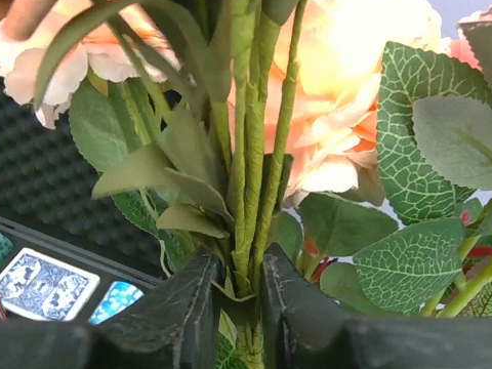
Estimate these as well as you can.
In which lateral direction, left or right, does the flower at (96, 53) sit relative to the gripper?
left
What is the forward (approach-axis) distance from the jaw tips to the flower at (96, 53) (centimetres)? No need to be exact. Number only.
4
